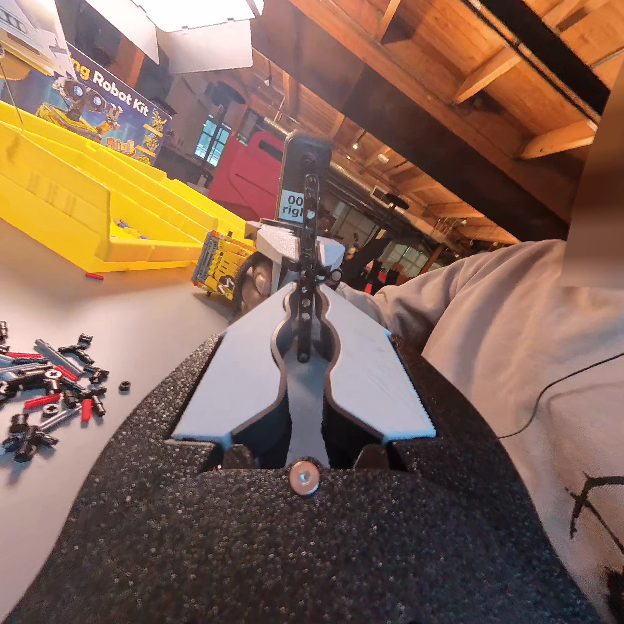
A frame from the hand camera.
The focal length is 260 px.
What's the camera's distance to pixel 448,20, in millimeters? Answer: Estimated at 2756 millimeters.
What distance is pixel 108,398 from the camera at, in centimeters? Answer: It's roughly 18.5 centimeters from the lens.
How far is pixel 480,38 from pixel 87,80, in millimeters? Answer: Around 4016 millimeters.
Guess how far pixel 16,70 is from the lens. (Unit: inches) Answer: Maybe 10.5 inches.
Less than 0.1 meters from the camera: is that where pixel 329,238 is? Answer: nope
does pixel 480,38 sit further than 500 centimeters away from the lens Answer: nope
